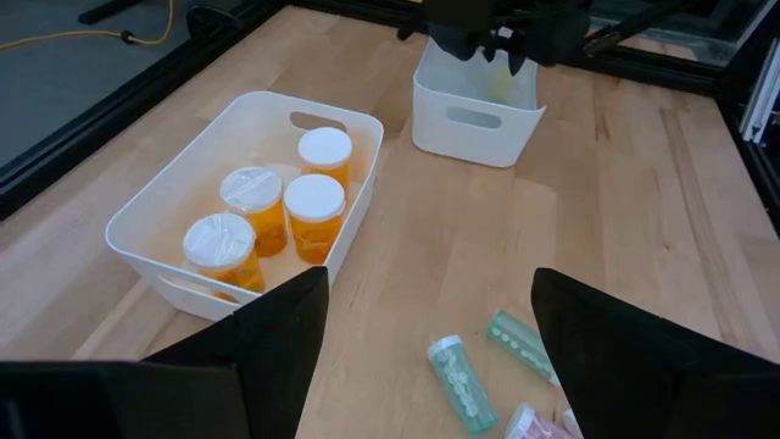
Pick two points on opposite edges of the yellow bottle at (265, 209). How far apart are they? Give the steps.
True size ≈ 7.1 cm
Endpoints: (239, 169), (286, 242)
Apparent size = sqrt((286 - 239)^2 + (242 - 169)^2) = 87 px
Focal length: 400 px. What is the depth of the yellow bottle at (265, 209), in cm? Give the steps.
Depth = focal length * true size / apparent size = 400 * 7.1 / 87 = 32.6 cm
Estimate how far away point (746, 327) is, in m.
0.345
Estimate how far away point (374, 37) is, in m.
0.657
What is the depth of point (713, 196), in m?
0.460
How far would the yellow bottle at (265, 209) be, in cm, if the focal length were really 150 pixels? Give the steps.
Depth = focal length * true size / apparent size = 150 * 7.1 / 87 = 12.2 cm
